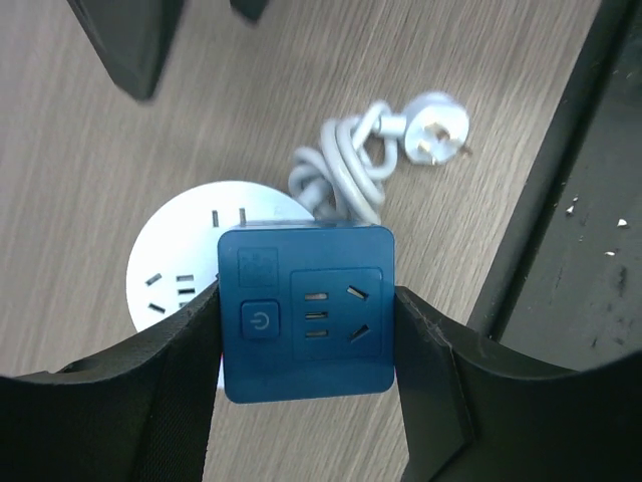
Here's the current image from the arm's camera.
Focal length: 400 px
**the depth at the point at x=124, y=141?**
around 0.267 metres

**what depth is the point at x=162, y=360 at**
around 0.082 metres

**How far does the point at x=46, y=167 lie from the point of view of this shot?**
around 0.277 metres

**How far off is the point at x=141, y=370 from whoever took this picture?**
around 0.073 metres

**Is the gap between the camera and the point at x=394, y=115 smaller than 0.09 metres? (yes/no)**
no

